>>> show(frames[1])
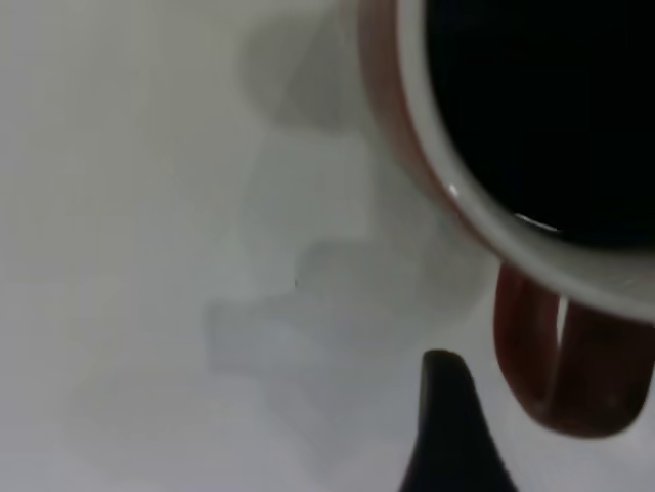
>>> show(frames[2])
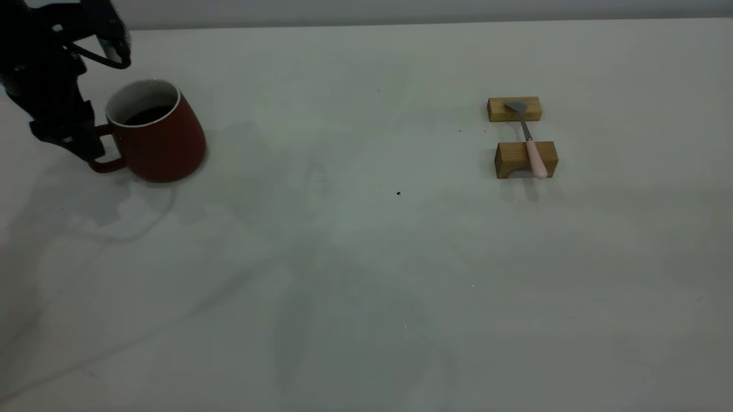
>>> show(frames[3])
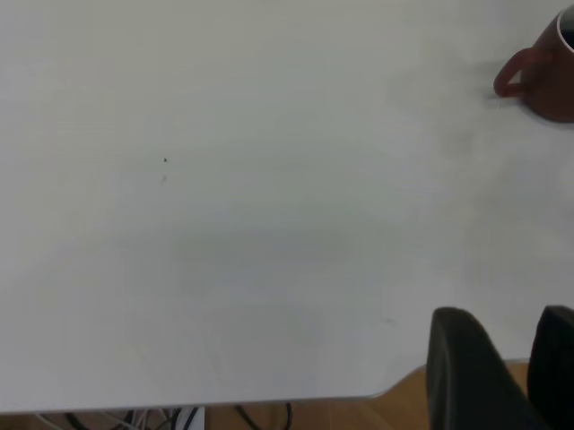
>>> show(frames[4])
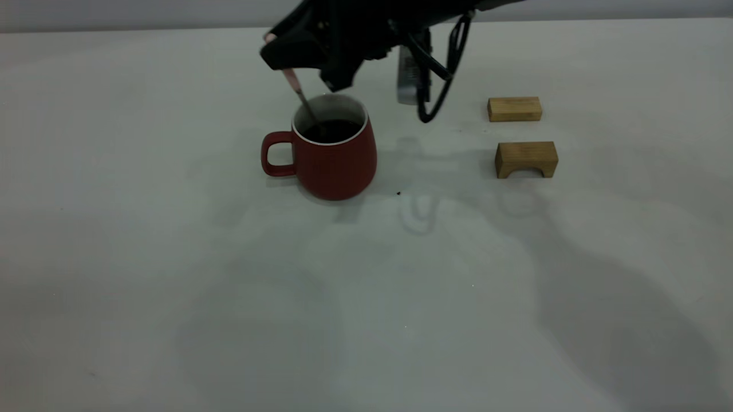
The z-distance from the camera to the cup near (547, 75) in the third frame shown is 52.8cm.
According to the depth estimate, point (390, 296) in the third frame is 48.4cm from the camera.
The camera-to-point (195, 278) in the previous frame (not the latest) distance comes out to 49.2cm.
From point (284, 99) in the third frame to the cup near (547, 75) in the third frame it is 25.6cm.
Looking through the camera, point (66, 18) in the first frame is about 18.3cm away.
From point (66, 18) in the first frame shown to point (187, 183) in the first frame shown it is 5.7cm.
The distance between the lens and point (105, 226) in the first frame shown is 20.0cm.
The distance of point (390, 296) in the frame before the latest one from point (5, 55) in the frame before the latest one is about 48.8cm.
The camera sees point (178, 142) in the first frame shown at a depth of 19.0cm.
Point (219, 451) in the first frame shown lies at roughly 22.0cm from the camera.
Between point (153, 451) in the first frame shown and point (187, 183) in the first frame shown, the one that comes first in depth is point (187, 183) in the first frame shown.
